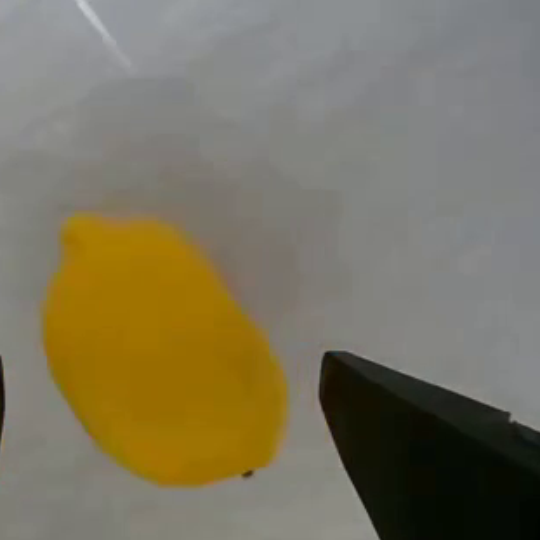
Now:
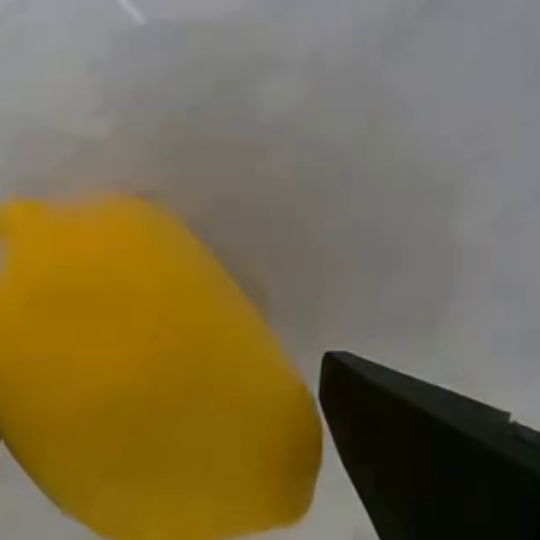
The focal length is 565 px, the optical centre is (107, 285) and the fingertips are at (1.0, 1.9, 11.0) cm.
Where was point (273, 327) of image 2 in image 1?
[257, 322]
